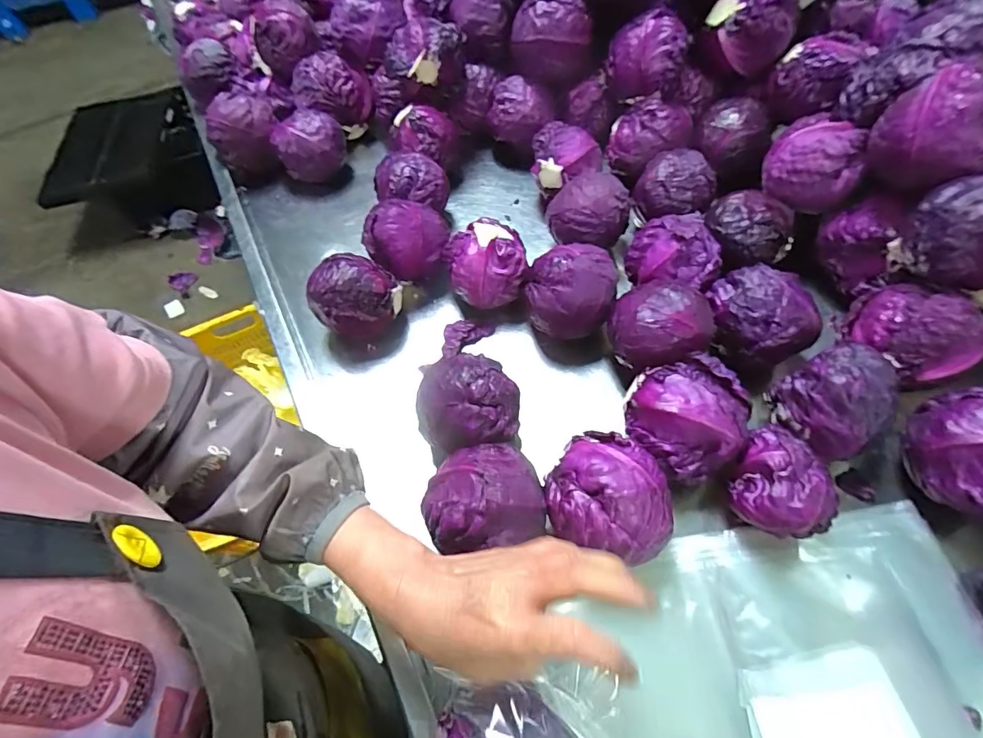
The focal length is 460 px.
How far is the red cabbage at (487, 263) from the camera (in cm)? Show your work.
Edge pixels: (486, 217), (486, 310)
Actual size ≈ 11.6 cm
Apparent size = 310 - 217 = 93 px
Depth = focal length * actual size / apparent size = 460 * 11.6 / 93 = 57.4 cm
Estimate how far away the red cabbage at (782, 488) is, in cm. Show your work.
Edge pixels: (736, 465), (837, 514)
Actual size ≈ 9.8 cm
Apparent size = sqrt((837 - 736)^2 + (514 - 465)^2) = 112 px
Depth = focal length * actual size / apparent size = 460 * 9.8 / 112 = 40.2 cm
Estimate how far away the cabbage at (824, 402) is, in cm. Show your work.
Edge pixels: (797, 436), (881, 353)
Actual size ≈ 10.9 cm
Apparent size = sqrt((881 - 797)^2 + (436 - 353)^2) = 118 px
Depth = focal length * actual size / apparent size = 460 * 10.9 / 118 = 42.5 cm
